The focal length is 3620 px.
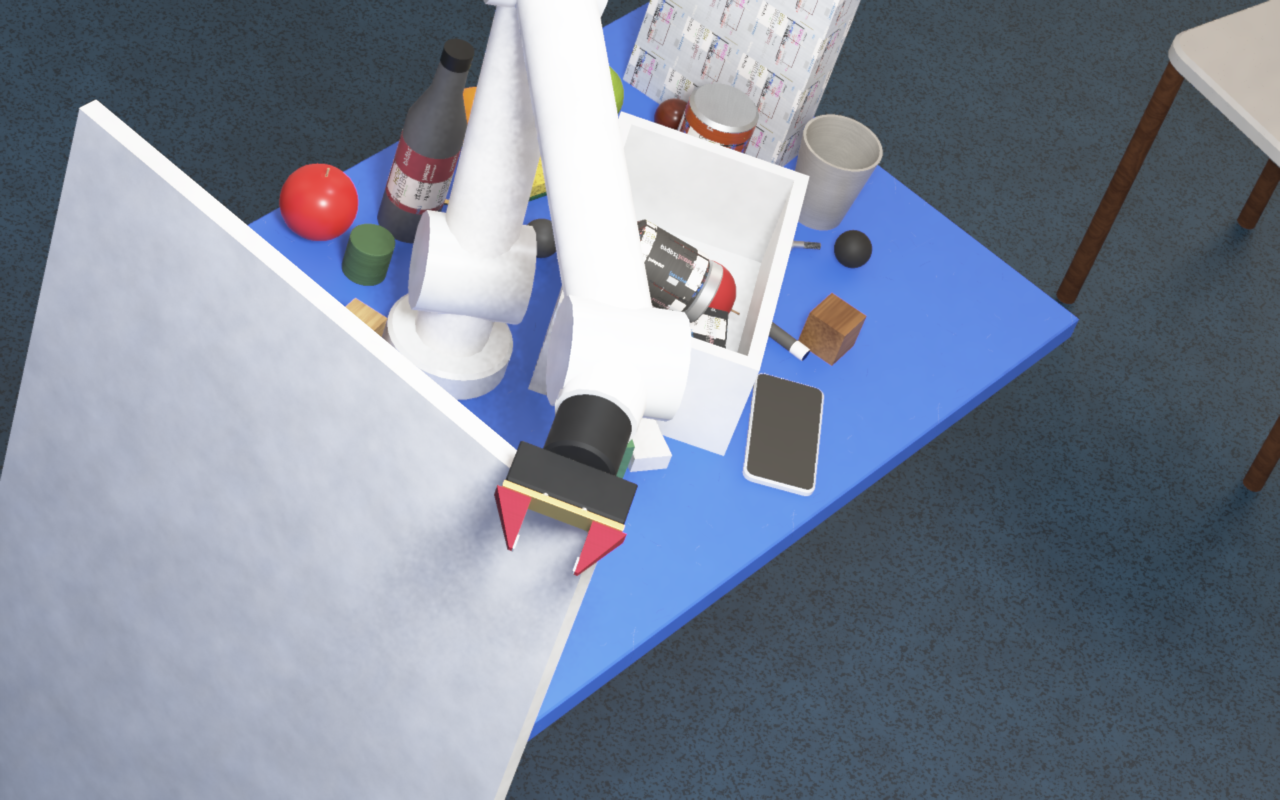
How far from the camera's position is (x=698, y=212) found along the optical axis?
367.9cm

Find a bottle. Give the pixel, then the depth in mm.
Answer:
(428,146), 3501 mm

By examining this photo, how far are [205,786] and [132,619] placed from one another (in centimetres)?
18.2

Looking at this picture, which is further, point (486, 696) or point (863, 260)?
point (863, 260)

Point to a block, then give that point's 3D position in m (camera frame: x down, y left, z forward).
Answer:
[649,448], at (0.046, -0.009, 3.450)

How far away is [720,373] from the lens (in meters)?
3.431

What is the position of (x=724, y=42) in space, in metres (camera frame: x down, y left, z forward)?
(-0.371, -0.088, 3.751)

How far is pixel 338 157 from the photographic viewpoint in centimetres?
478.4

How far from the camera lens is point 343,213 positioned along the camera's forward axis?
3518mm

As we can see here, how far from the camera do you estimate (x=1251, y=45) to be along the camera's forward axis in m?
4.711

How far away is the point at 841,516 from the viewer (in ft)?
14.988

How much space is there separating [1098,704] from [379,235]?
4.446 feet

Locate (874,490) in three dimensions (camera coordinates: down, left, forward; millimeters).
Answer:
(115, -299, 4617)

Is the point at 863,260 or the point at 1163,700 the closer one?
the point at 863,260

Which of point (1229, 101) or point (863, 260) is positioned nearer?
point (863, 260)

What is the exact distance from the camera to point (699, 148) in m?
3.624

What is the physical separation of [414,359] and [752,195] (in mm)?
429

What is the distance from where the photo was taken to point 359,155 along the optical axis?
188.90 inches

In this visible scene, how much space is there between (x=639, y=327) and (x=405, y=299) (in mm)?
496
